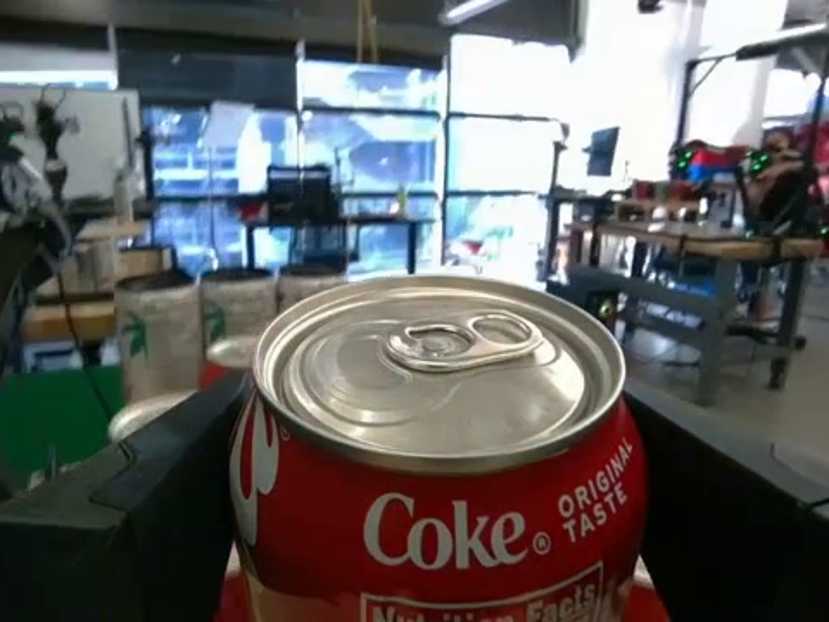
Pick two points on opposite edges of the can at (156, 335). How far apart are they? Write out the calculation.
Physical size ≈ 5.2 cm
Opposite edges: (120, 340), (200, 331)
Apparent size = √((200 − 120)² + (340 − 331)²) = 81 px
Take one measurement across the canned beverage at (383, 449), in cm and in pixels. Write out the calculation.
Physical size ≈ 6.0 cm
Opposite edges: (232, 449), (641, 449)
Apparent size = 641 − 232 = 409 px
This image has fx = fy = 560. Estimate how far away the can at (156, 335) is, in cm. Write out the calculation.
Depth = focal length × physical size ÷ apparent size = 560 × 5.2 ÷ 81 = 36.0 cm
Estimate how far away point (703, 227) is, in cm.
301.9
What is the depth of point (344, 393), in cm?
8.0
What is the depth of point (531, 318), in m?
0.097
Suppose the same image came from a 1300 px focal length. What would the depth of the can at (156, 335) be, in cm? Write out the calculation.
Depth = focal length × physical size ÷ apparent size = 1300 × 5.2 ÷ 81 = 83.5 cm
